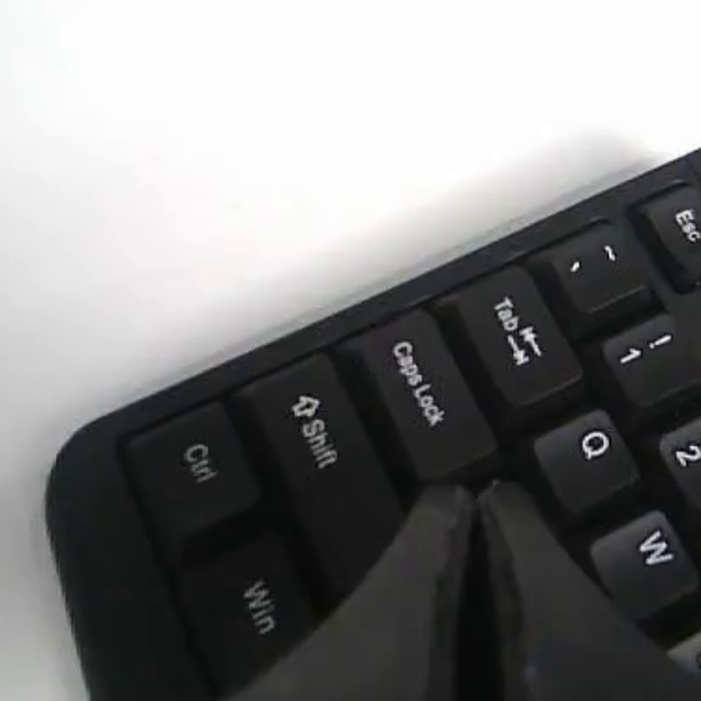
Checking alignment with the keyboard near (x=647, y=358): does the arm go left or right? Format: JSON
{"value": "right"}

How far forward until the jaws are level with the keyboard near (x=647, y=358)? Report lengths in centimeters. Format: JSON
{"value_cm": 4.7}

